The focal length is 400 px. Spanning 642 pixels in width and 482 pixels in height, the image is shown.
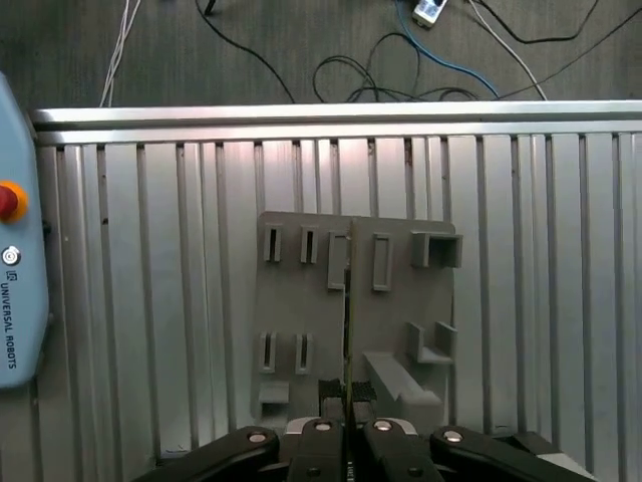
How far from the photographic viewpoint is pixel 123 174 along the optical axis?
1.318 feet

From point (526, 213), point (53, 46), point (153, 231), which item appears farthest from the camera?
point (53, 46)

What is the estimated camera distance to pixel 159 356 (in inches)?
16.01

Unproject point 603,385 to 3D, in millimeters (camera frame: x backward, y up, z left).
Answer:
(-442, -156, -320)

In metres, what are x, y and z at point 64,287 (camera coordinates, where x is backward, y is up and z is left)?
(-0.399, -0.041, 0.258)

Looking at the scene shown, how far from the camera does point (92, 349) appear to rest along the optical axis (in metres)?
0.402

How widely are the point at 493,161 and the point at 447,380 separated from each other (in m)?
0.242

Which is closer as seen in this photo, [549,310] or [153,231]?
[153,231]

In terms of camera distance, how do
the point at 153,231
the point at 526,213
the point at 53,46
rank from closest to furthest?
the point at 153,231
the point at 526,213
the point at 53,46

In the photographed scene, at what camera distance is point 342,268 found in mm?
403

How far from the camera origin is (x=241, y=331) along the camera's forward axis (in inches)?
16.26

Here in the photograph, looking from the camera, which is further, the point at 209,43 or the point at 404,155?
the point at 209,43

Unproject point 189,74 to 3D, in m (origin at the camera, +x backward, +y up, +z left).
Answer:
(-1.206, 0.525, 0.398)

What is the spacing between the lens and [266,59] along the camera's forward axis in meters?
1.221

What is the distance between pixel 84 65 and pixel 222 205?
3.661 ft

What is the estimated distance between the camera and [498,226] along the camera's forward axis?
0.431 m

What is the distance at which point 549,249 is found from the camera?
439 mm

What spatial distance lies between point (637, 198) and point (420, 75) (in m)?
0.954

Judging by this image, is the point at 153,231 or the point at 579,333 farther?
the point at 579,333

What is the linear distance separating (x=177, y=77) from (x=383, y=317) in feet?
3.623

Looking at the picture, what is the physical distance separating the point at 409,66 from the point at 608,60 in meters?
0.697

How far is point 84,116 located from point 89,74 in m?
1.005

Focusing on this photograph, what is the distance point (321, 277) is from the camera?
0.409 metres
